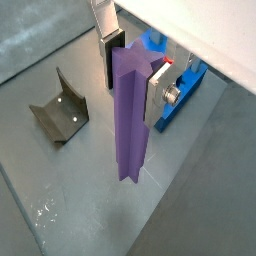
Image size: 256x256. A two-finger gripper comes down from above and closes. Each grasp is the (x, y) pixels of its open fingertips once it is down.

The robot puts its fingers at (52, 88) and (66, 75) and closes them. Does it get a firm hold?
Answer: No

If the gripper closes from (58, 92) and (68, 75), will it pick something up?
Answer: Yes

